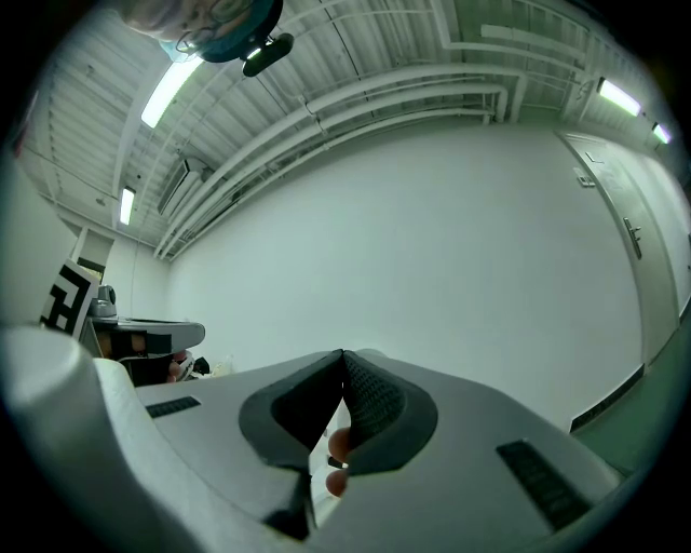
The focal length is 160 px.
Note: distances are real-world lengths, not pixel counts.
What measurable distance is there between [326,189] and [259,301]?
3.337 feet

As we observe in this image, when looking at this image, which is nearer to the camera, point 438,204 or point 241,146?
point 438,204

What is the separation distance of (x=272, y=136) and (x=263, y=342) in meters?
1.590

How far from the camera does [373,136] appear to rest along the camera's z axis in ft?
3.964

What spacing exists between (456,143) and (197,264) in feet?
10.822

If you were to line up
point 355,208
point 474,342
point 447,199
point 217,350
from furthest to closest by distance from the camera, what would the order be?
point 217,350 > point 355,208 > point 447,199 > point 474,342

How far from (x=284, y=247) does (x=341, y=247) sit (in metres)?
0.490

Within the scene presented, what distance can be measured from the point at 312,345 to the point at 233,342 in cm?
81.9

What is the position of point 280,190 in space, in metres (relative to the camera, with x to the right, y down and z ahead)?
(-0.676, -0.845, 1.482)

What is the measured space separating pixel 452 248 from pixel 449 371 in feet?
1.885

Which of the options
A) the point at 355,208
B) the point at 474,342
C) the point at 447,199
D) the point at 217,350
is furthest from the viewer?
the point at 217,350

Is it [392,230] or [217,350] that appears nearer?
[392,230]

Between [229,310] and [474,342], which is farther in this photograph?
[229,310]

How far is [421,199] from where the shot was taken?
86.5cm

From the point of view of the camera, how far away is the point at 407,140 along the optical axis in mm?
1042

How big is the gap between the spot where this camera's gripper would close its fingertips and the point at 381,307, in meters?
0.710

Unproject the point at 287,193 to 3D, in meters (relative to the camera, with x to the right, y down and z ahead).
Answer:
(-0.558, -0.757, 1.401)

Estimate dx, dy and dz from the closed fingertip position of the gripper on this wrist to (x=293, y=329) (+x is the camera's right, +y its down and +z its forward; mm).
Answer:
(-323, 296, 841)

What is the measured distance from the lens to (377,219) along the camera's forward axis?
3.081 feet

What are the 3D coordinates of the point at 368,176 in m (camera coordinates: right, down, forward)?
(0.161, -0.706, 1.073)

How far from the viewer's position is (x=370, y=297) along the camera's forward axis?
820 mm

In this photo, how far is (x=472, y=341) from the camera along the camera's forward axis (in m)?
0.576

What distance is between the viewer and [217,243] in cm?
173.9

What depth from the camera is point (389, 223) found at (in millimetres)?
903

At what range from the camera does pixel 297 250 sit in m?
1.126

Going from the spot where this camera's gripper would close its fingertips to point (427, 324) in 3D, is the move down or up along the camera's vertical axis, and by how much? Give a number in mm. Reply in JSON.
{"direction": "down", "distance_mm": 179}

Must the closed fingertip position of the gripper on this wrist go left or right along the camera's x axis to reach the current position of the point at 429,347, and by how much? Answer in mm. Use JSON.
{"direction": "right", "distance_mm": 376}
